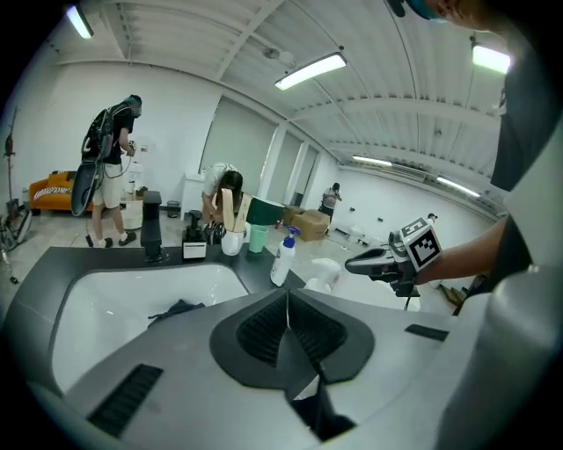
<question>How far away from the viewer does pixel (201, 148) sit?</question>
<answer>217.7 cm or so.</answer>
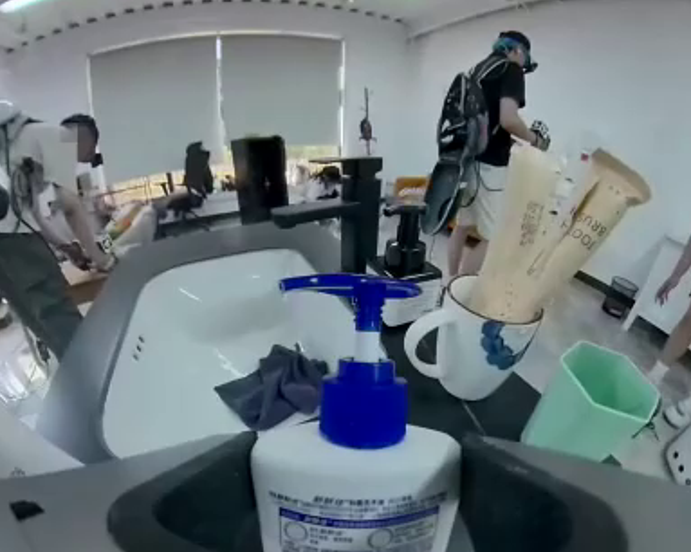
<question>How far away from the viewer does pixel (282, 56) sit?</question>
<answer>320.5 cm or so.</answer>
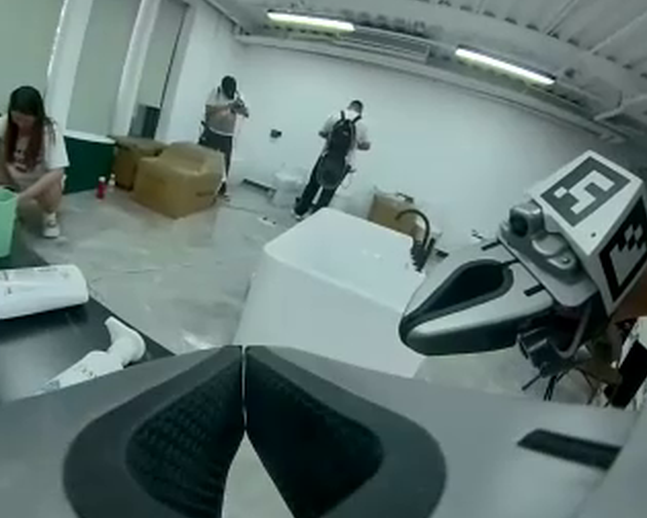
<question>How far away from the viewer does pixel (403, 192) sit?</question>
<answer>433.0 cm or so.</answer>
